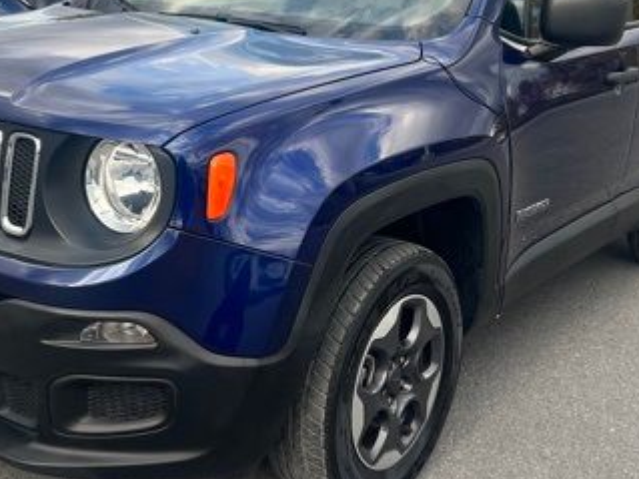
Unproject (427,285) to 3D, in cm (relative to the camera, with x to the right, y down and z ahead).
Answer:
(31, 13, 293)

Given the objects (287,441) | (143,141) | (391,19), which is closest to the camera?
(143,141)

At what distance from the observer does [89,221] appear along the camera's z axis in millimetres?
2347

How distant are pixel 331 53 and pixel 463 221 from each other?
26.9 inches

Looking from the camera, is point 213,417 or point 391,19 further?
point 391,19

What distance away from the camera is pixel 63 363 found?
231 cm

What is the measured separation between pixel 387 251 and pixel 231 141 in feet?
2.11

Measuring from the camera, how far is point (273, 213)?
2.35m

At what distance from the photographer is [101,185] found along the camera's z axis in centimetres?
236

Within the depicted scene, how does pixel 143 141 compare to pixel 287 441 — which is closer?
pixel 143 141

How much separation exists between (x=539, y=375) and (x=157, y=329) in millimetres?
2108

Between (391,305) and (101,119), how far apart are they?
0.97m

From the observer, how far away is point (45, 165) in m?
2.34

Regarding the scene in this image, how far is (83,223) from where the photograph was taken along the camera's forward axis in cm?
234

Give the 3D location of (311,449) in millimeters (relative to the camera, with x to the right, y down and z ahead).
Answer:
(-22, 546, 2679)

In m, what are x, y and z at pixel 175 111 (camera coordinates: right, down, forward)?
(-0.34, -0.30, 2.34)

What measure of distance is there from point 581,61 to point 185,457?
6.83ft

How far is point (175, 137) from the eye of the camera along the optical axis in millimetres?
2271

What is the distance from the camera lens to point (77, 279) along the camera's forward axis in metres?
2.26

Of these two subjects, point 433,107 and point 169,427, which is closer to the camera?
point 169,427

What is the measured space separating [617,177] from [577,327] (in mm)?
727

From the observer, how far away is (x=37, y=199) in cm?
235

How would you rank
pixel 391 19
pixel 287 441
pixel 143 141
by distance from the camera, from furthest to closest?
pixel 391 19 → pixel 287 441 → pixel 143 141
